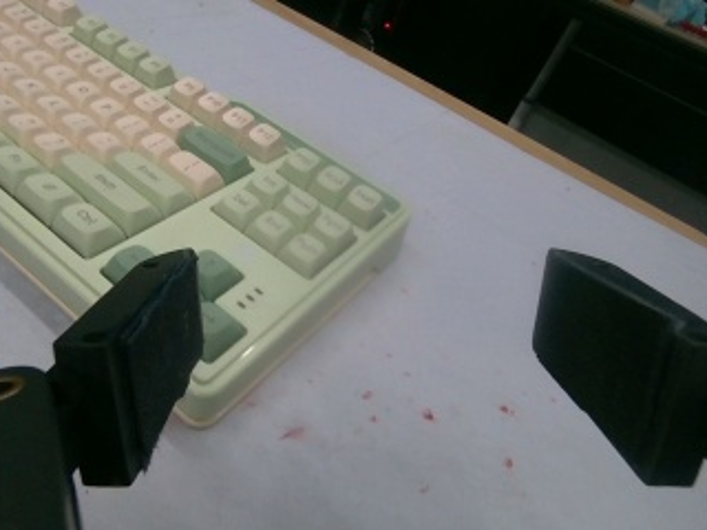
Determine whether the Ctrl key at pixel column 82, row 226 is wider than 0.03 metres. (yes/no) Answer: no
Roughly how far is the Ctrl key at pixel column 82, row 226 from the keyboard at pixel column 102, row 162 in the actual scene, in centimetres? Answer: 5.0
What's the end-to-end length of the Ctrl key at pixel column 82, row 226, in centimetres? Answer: 2.3
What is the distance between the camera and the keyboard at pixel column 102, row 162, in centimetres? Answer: 21.9
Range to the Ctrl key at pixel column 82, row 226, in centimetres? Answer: 18.2
